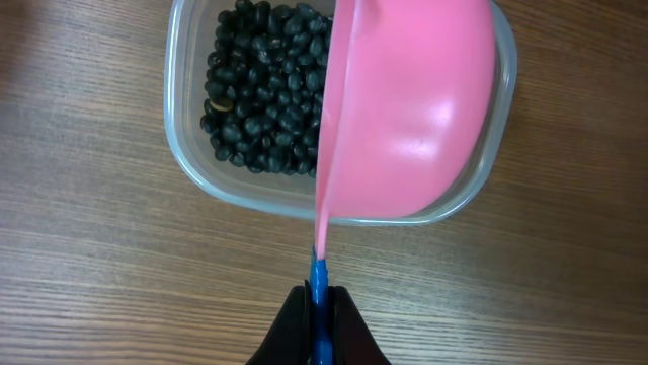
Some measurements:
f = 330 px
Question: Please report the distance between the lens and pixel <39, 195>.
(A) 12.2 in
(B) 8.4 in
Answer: B

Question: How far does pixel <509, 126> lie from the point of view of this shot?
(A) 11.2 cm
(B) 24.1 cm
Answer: B

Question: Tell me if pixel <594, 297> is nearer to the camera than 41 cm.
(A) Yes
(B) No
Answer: A

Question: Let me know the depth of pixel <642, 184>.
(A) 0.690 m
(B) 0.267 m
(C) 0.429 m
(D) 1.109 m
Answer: B

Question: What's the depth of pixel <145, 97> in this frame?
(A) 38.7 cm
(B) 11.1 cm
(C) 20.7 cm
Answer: C

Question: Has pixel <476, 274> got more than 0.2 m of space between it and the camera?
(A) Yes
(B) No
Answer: A

